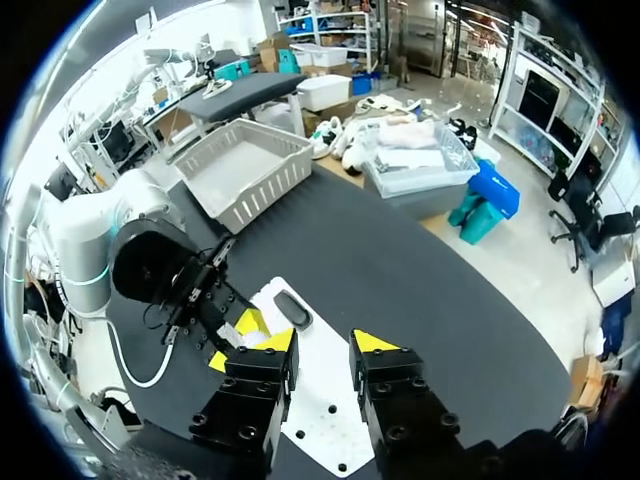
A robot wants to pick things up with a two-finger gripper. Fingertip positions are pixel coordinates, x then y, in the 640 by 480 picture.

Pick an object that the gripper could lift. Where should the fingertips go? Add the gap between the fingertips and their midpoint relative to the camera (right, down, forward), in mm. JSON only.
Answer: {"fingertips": [[282, 324], [309, 300]], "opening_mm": 51, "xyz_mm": [-40, 86, 285]}

